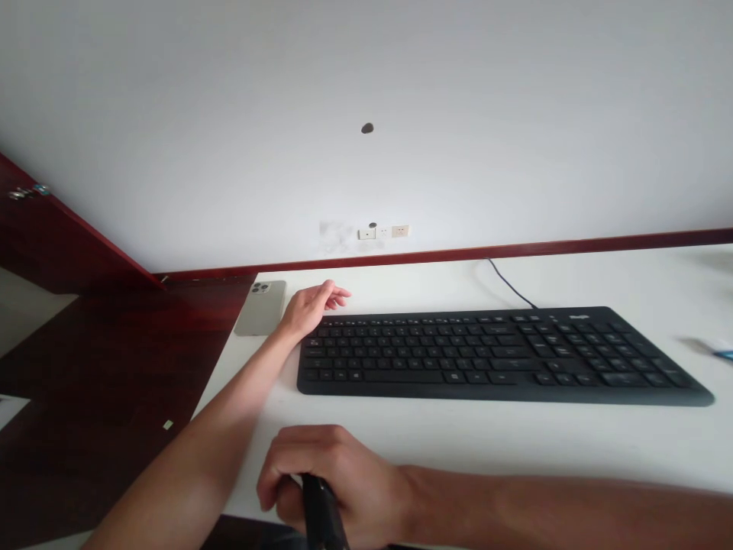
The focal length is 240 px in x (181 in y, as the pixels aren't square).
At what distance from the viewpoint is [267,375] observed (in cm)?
28.9

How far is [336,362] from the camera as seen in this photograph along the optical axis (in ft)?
1.066

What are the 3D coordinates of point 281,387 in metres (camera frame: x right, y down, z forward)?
(-0.115, 0.204, 0.306)

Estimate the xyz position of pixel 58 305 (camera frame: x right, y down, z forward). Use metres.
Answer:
(-2.527, 0.341, 1.423)

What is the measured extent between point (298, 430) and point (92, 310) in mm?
2021

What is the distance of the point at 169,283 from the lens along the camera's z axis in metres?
1.552

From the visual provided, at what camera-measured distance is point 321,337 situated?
35.8cm

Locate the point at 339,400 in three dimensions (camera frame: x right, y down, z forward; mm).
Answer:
(-34, 206, 296)

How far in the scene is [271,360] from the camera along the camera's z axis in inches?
11.68

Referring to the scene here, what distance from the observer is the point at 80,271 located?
1.211 meters

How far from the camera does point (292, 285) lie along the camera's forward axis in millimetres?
479

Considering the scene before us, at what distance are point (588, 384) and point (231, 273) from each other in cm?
170.6

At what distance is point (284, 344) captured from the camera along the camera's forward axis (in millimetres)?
313

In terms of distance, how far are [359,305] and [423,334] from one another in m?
0.109

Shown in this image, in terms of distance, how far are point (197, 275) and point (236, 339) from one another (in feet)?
5.287

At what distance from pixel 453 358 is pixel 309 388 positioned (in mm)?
193

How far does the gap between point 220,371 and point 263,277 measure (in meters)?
0.258

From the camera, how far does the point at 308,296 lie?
0.356 m
